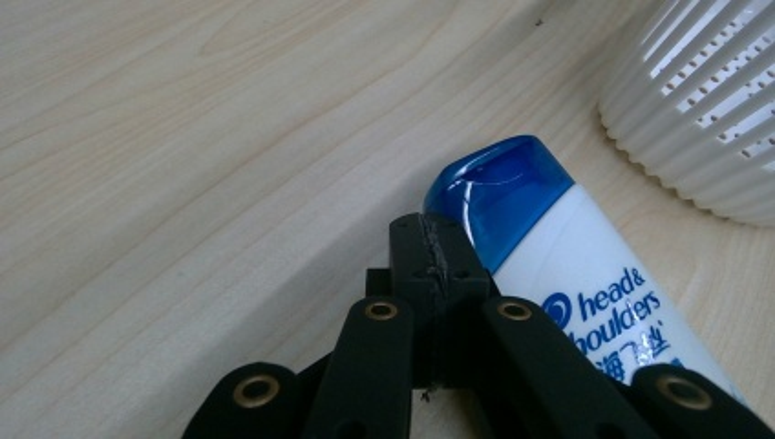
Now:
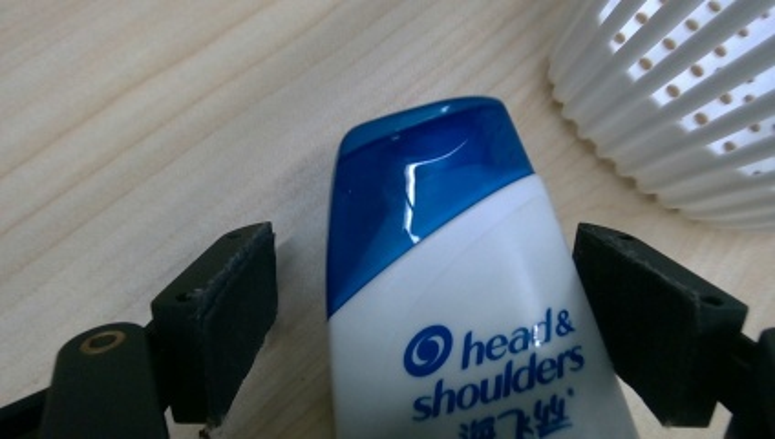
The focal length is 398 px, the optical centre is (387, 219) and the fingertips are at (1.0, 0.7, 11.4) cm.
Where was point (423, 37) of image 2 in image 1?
[505, 94]
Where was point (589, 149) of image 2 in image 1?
[639, 170]
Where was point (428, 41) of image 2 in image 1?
[510, 97]
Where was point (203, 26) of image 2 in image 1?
[345, 84]
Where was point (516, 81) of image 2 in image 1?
[576, 124]
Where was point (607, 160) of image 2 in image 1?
[654, 176]
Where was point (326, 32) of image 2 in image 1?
[435, 90]
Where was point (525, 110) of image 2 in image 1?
[586, 145]
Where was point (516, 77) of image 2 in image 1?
[576, 122]
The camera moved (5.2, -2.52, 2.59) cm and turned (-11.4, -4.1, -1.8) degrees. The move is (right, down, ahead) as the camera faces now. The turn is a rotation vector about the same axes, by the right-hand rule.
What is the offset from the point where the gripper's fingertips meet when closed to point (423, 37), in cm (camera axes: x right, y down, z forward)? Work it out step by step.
In image 1: (505, 94)
Lens distortion: small
Corrected for the turn = (505, 94) rotated by (11.4, 4.1, 1.8) degrees = (555, 0)
Parallax in x = 555 - 423 = 132 px
Pixels from centre = 555 - 387 = 168 px
Depth = (focal length · move right - pixels from centre · move ahead) / parallax = (398 · 5.2 - 168 · 2.59) / 132 = (2069.6 - 435.12) / 132 = 1634.48 / 132 = 12.4 cm
Right of the camera = (x - centre x) · depth / focal length = (423 - 387) · 12.4 / 398 = 1.1 cm
Down from the camera = (y - centre y) · depth / focal length = (37 - 219) · 12.4 / 398 = -5.7 cm
From the fingertips = (right, down, depth) - fingertips = (1.1, -5.7, 12.4) - (1.0, 0.7, 11.4) = (0.1, -6.4, 1.0) cm
Between the fingers? no
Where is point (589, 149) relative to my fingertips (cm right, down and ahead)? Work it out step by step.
In image 1: (639, 170)
Lens distortion: small
Corrected for the turn = (639, 170) rotated by (11.4, 4.1, 1.8) degrees = (697, 91)
Parallax in x = 697 - 589 = 108 px
Pixels from centre = 697 - 387 = 310 px
Depth = (focal length · move right - pixels from centre · move ahead) / parallax = (398 · 5.2 - 310 · 2.59) / 108 = (2069.6 - 802.9) / 108 = 1266.7 / 108 = 11.7 cm
Right of the camera = (x - centre x) · depth / focal length = (589 - 387) · 11.7 / 398 = 5.9 cm
Down from the camera = (y - centre y) · depth / focal length = (149 - 219) · 11.7 / 398 = -2.1 cm
From the fingertips = (right, down, depth) - fingertips = (5.9, -2.1, 11.7) - (1.0, 0.7, 11.4) = (4.9, -2.8, 0.3) cm
Between the fingers? no
